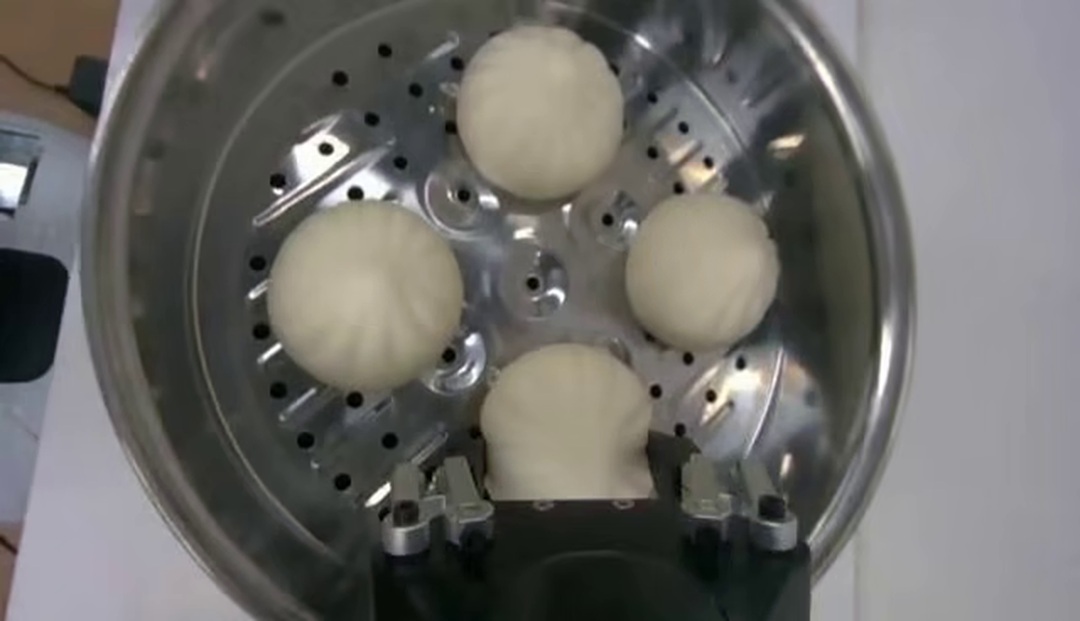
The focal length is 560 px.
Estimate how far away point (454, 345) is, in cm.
24.8
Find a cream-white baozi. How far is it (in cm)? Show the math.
Location: (365, 294)
Endpoints: (317, 379), (411, 213)
Apparent span = √((411 - 317)² + (379 - 213)²) = 191 px
True span ≈ 6.7 cm
Depth = focal length × true span / apparent span = 560 × 6.7 / 191 = 19.6 cm
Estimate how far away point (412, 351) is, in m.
0.19
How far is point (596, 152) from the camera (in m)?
0.23
